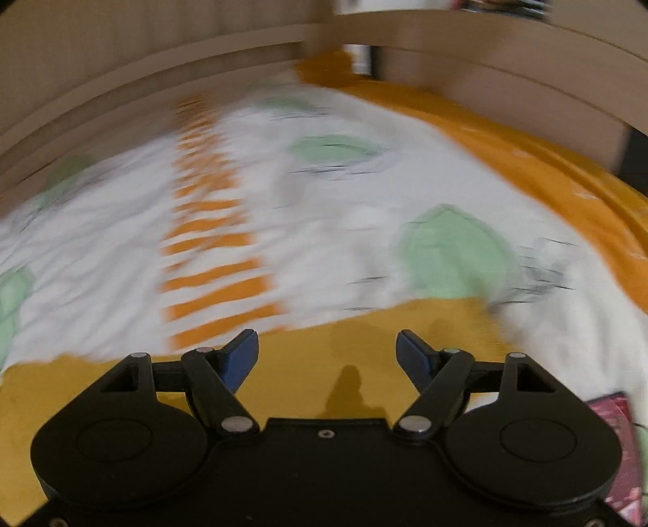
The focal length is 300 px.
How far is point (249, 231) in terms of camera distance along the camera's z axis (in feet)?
0.946

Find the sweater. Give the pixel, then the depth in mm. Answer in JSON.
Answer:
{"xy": [324, 365], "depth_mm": 187}

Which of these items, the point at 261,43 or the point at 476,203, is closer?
the point at 476,203

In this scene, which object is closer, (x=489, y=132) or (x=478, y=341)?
(x=478, y=341)

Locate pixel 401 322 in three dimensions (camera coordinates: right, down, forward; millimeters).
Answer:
(51, 39, 204)

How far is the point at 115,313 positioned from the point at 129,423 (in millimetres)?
235

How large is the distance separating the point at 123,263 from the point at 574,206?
51.7 cm

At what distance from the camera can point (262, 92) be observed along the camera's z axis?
0.613 m

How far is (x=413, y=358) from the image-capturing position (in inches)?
4.24

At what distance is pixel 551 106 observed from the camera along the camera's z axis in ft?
1.069

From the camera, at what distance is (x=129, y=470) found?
0.036 meters

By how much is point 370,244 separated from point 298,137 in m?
0.265

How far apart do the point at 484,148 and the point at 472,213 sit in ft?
0.453

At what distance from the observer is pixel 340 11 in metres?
0.672

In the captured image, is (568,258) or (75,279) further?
(75,279)

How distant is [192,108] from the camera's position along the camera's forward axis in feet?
2.043

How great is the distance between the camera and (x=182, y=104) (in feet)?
2.162

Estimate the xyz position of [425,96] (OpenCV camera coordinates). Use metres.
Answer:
(0.198, -0.341, 0.517)
